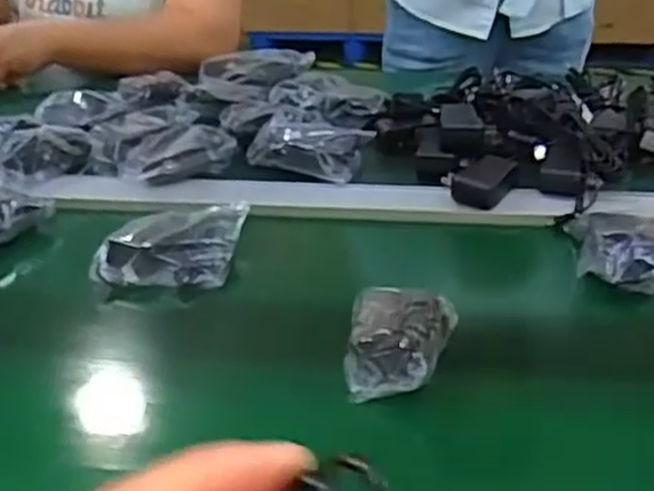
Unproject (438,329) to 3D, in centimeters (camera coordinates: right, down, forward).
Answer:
(8.5, 6.3, 62.3)

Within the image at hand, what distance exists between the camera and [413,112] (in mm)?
959

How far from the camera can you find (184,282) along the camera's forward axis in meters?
0.730

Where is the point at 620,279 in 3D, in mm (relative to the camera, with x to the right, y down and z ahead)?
(248, 29, 687)

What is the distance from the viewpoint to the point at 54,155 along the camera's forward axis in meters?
0.909

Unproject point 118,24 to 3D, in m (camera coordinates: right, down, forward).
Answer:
(-0.299, -0.316, 1.203)

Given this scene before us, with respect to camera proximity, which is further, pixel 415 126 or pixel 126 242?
pixel 415 126

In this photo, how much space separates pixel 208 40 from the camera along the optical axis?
4.074ft

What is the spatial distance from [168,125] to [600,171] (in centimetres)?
47.5

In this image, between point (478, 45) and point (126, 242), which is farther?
point (478, 45)

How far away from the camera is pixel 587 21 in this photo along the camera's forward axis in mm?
1264

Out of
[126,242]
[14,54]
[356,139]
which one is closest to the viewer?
[126,242]

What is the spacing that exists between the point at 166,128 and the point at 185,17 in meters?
0.343

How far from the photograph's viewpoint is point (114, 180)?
90.9 centimetres

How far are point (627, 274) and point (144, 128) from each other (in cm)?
56.4

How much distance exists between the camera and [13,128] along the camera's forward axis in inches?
36.97

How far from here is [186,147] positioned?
903 millimetres

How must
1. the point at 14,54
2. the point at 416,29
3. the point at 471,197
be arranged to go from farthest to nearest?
the point at 416,29
the point at 14,54
the point at 471,197

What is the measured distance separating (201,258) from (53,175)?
10.92 inches

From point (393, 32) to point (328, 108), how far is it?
39.0 cm

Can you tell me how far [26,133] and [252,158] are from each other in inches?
9.73

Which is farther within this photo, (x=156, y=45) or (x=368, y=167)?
(x=156, y=45)

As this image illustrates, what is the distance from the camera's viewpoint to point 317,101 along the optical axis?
104.0 cm
